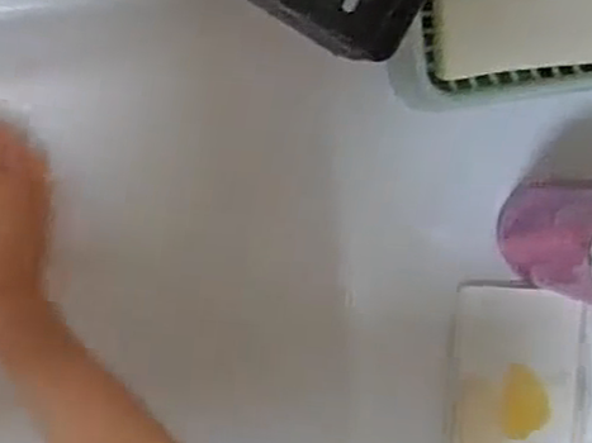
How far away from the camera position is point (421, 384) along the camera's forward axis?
0.520 m

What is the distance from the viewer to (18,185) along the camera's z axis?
0.510 meters

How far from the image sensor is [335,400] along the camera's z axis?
504 mm

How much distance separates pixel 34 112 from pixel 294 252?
204 mm

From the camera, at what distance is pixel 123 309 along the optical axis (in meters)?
0.551

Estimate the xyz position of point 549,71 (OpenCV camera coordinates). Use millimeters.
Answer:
(131, -80, 490)

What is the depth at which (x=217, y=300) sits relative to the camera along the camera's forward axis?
535 mm

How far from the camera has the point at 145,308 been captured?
1.796 ft

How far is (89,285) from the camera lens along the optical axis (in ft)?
1.822

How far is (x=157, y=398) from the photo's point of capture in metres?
0.538

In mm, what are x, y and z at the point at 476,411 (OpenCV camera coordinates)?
(102, 115, 524)

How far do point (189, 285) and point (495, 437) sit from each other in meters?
0.206

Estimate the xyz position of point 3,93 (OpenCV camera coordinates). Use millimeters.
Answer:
(-200, -89, 540)

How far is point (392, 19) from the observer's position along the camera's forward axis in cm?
34.2

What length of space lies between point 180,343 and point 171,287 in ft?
0.123

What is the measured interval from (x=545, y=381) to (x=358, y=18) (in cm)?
28.5
